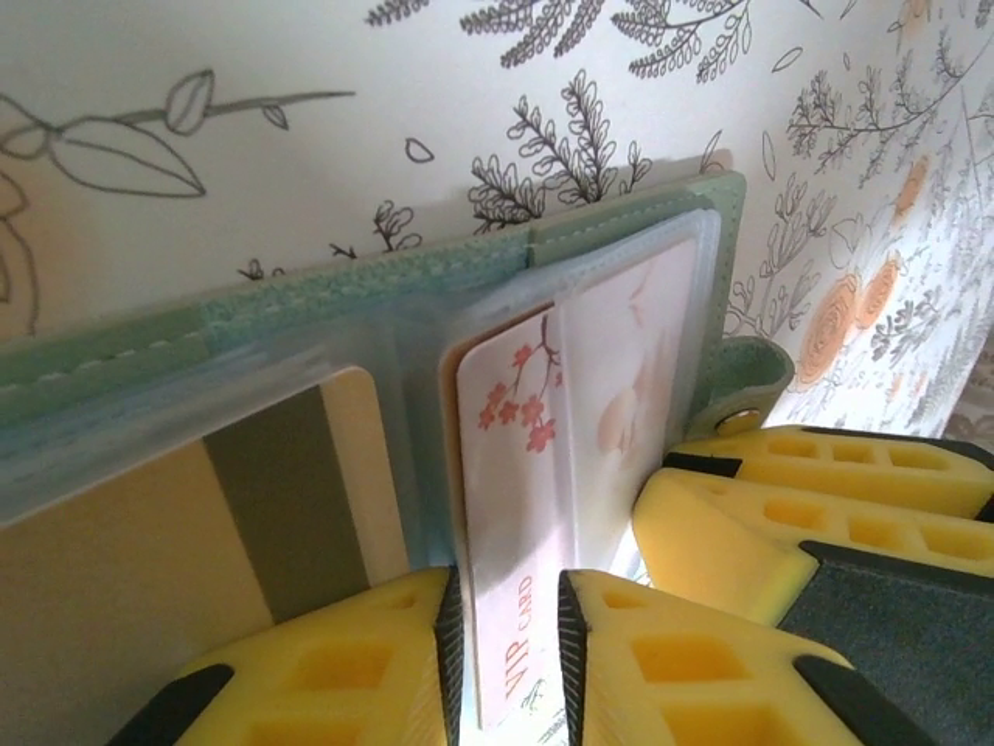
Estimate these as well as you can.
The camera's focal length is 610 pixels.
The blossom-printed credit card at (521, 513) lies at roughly four inches from the camera.
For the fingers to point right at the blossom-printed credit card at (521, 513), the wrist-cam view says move up.
